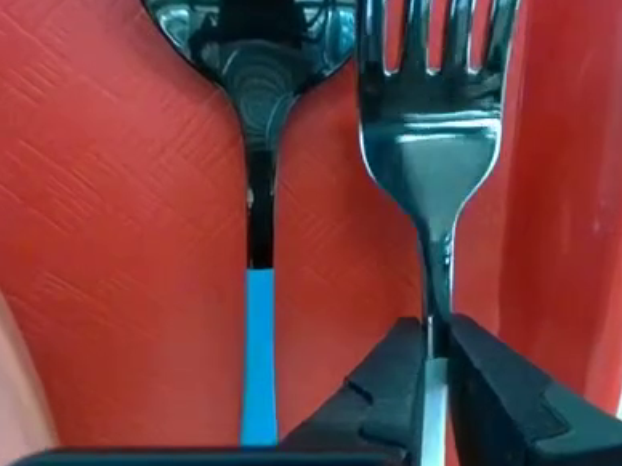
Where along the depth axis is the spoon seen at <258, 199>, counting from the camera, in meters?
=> 0.095 meters or so.
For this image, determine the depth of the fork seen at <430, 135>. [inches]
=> 3.6 inches.
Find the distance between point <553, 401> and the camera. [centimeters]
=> It's roughly 6.4 centimeters from the lens.
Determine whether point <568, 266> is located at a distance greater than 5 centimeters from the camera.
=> yes
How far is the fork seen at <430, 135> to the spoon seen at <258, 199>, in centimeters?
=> I'd say 3.3 centimeters.
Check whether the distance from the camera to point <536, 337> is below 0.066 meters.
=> no
